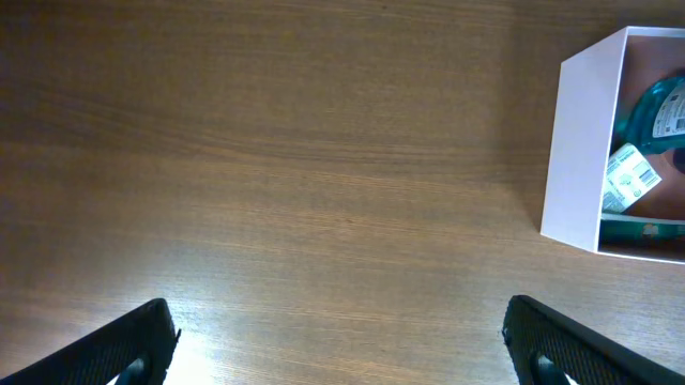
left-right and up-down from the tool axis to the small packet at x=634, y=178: 0.29 meters right; 0.07 meters down
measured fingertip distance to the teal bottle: 0.40 meters
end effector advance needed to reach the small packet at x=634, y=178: 0.25 meters
